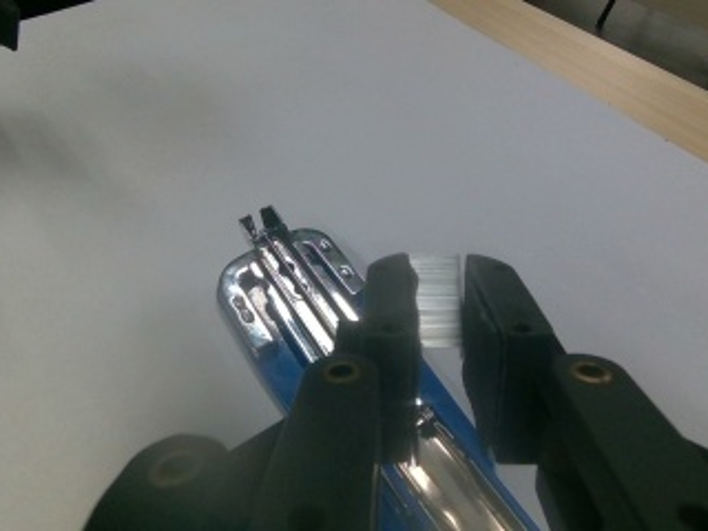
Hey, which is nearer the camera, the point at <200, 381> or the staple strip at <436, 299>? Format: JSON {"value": "staple strip at <436, 299>"}
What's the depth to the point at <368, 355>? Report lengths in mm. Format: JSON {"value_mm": 78}
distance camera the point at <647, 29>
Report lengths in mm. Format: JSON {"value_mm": 1673}
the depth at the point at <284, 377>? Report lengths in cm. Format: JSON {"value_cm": 18.3}
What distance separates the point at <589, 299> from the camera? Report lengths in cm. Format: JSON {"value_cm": 20.5}
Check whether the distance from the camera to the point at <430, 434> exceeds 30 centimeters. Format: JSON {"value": false}
